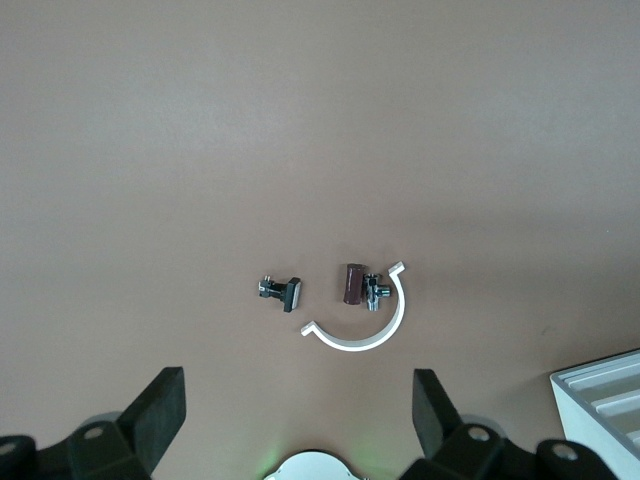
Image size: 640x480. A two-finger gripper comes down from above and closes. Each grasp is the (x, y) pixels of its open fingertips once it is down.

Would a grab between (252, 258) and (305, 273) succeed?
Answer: No

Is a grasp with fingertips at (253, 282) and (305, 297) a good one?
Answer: Yes

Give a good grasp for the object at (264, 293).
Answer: [[279, 269], [294, 318]]

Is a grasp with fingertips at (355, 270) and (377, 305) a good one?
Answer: No

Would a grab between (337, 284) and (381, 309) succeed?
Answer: Yes

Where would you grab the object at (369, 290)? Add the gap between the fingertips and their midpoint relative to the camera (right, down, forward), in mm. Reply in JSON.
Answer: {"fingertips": [[355, 307], [374, 266]], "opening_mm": 75, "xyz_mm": [67, 70, 627]}

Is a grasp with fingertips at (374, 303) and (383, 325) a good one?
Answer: No

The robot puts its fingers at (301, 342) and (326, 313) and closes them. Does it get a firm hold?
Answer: No

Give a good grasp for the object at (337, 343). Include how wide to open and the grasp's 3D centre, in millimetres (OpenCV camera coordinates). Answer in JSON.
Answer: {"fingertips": [[376, 318], [383, 349]], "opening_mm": 58, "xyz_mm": [94, 149, 644]}

